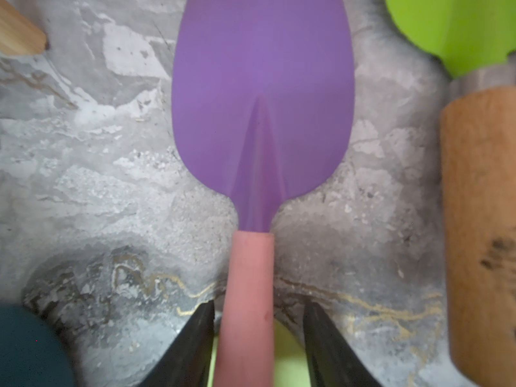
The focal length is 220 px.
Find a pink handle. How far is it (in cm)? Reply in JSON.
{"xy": [244, 363], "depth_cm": 7.3}
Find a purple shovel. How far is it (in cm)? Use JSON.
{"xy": [263, 78], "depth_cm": 8.8}
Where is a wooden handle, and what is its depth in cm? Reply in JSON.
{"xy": [504, 343], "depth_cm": 5.6}
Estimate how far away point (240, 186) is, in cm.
9.1
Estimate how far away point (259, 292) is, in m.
0.08
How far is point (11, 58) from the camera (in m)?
0.11
